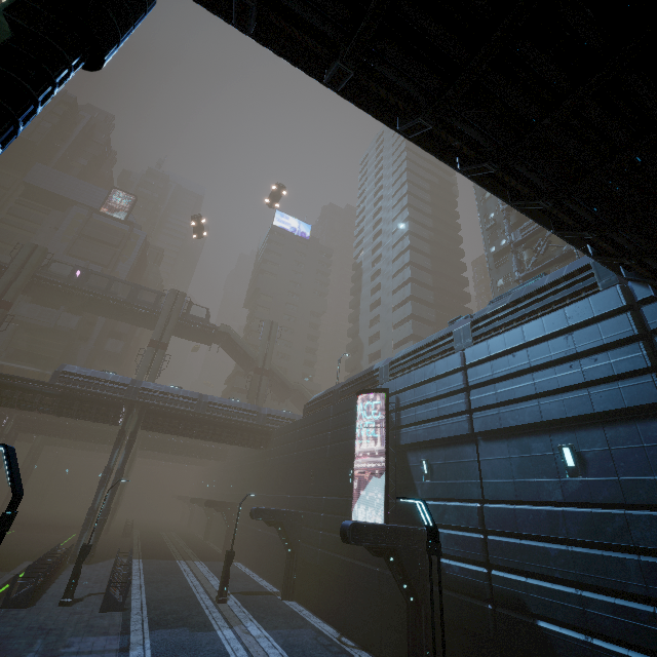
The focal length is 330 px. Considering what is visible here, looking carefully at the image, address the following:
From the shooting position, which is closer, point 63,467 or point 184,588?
point 184,588

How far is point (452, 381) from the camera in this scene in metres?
14.4

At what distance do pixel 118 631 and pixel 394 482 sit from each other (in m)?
13.2

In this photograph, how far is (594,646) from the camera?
25.9 feet

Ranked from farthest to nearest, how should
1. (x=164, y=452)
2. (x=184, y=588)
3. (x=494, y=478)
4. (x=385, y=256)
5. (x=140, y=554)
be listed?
(x=385, y=256) > (x=164, y=452) > (x=140, y=554) > (x=184, y=588) > (x=494, y=478)

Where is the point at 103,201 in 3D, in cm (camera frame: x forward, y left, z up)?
(6109, 4191, 2358)

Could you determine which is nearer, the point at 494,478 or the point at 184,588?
the point at 494,478

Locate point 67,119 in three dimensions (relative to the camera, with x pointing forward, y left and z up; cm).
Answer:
(7638, 6074, 4857)

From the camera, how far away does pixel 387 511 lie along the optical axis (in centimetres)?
1499

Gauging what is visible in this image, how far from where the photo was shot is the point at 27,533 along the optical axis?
141ft

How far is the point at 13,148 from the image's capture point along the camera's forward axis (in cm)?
6625

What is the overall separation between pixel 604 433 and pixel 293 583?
66.7 ft

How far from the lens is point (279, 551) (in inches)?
979

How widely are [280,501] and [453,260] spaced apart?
142ft

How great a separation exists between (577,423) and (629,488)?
1.92 m

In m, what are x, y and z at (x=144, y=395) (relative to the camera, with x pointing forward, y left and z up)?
(29.50, 16.55, -6.04)

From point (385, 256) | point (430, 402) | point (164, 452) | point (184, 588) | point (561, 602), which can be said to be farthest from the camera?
point (385, 256)

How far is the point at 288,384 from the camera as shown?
51.1 meters

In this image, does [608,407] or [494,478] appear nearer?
[608,407]

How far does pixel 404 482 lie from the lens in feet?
50.5

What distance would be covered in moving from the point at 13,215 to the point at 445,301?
73.2m

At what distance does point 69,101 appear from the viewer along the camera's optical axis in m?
75.2

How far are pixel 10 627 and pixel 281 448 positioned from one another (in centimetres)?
1925
